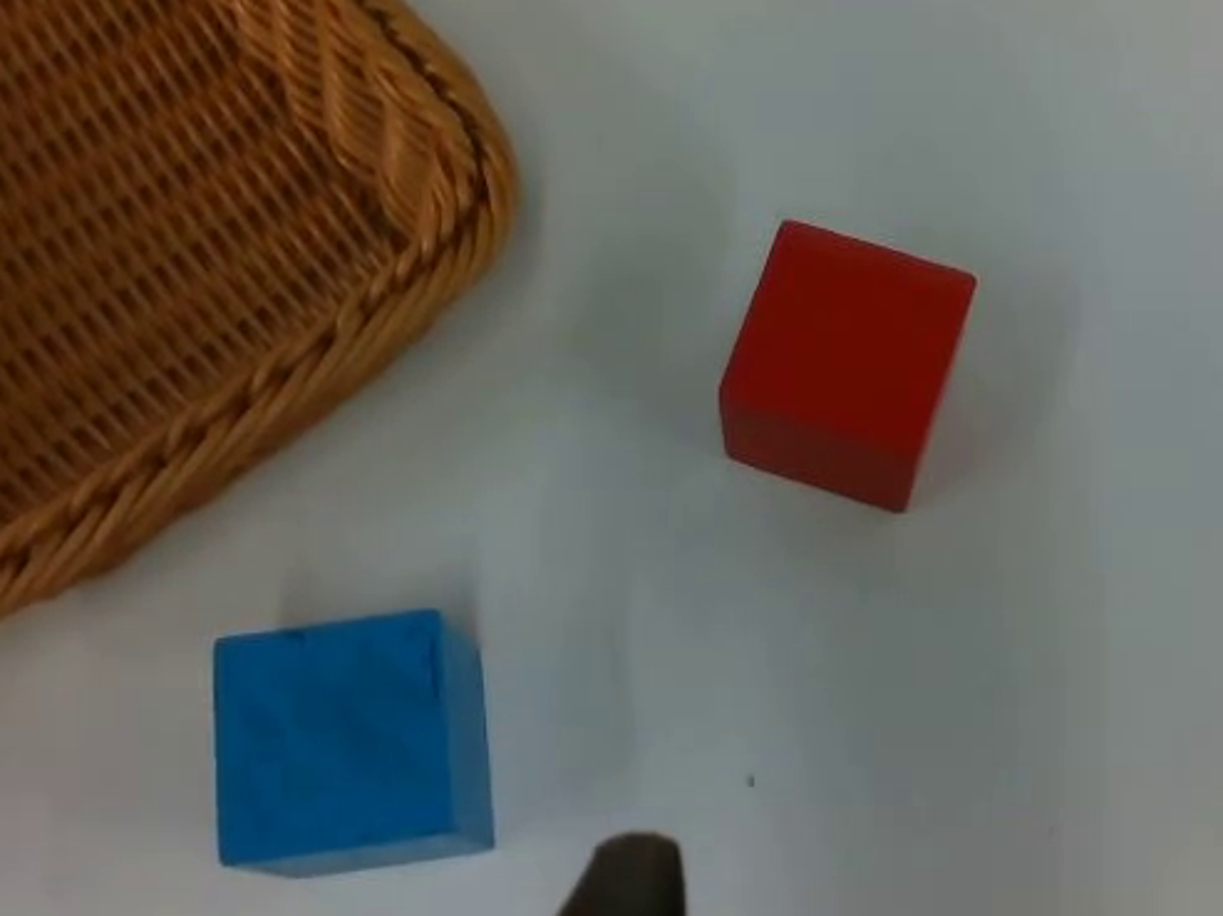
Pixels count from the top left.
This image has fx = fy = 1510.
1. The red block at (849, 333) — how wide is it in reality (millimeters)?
approximately 49 millimeters
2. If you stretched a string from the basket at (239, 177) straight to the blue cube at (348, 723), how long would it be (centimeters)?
approximately 16.6 centimeters
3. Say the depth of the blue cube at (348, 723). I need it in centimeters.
approximately 32.8 centimeters
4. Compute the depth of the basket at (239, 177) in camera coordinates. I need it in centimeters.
approximately 40.8 centimeters
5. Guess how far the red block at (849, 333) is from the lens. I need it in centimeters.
approximately 35.5 centimeters
